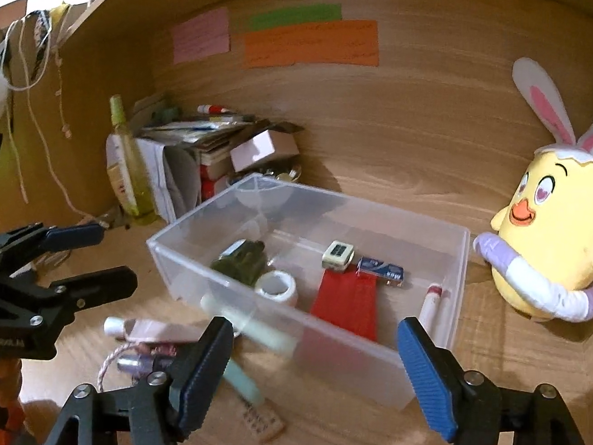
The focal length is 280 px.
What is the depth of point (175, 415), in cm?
6.0
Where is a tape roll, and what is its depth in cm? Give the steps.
Location: (276, 285)
Edges: (258, 278), (297, 293)
Size in the image = sqrt((297 - 258)**2 + (293 - 278)**2) = 42 px
Physical size ~ 4.0 cm
Distance = focal length * physical size / size in the image = 280 * 4.0 / 42 = 26.7 cm
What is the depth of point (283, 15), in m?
0.288
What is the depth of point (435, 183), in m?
0.345
